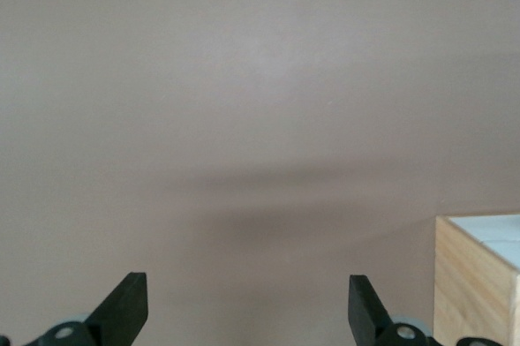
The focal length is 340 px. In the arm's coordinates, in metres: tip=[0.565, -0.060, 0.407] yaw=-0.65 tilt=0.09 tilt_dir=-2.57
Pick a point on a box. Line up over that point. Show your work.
Box: at (485, 285)
Spot straight below the gripper: (273, 145)
Error right in the picture ≈ 0.285 m
Error up in the picture ≈ -0.169 m
Picture right, in the arm's axes = (cos(yaw), sin(yaw)) = (cos(-0.65), sin(-0.65)) = (0.796, -0.605)
Picture up, in the arm's axes = (-sin(yaw), cos(yaw)) = (0.605, 0.796)
Move = error right × picture right + error up × picture up = 0.285 × (0.796, -0.605) + (-0.169) × (0.605, 0.796) = (0.125, -0.307) m
New position = tip + move = (0.565, -0.060) + (0.125, -0.307) = (0.690, -0.367) m
Length of the move = √(0.125² + (-0.307)²) = 0.331 m
Lined up before the move (within 0.02 m)? 0.331 ≥ 0.02, so no
